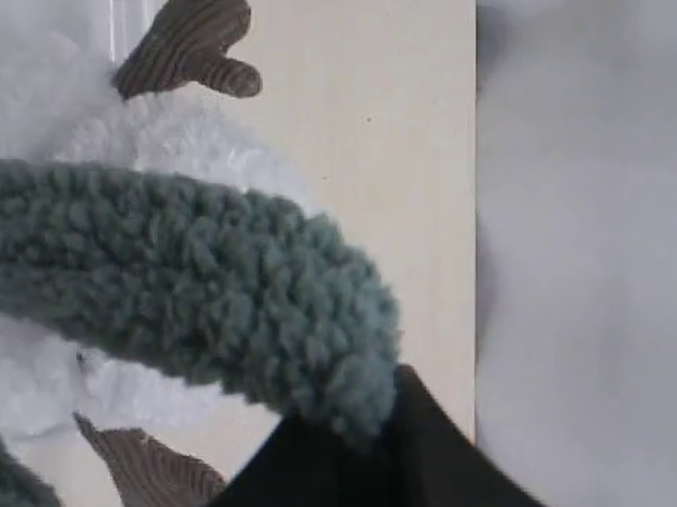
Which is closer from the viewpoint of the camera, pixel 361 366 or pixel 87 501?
pixel 361 366

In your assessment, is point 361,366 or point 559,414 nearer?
point 361,366

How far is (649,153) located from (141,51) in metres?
0.331

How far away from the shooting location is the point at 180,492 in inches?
11.08

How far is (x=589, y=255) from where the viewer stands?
0.518m

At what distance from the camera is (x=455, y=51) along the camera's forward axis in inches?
21.59

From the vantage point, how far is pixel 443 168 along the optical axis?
55.7cm

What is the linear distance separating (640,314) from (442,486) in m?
0.461

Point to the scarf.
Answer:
(152,272)

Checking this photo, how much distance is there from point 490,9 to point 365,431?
1.619ft

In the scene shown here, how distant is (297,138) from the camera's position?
0.463 metres

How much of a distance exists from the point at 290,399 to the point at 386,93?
0.428m

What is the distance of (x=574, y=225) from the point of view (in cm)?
52.2

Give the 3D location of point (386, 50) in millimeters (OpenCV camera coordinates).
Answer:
(33, -138, 503)

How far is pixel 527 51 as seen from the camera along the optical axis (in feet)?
1.713

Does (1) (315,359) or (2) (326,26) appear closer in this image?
(1) (315,359)

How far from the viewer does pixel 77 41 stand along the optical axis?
363 mm

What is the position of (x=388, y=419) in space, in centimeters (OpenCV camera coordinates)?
(0.7, 2.2, 9.8)
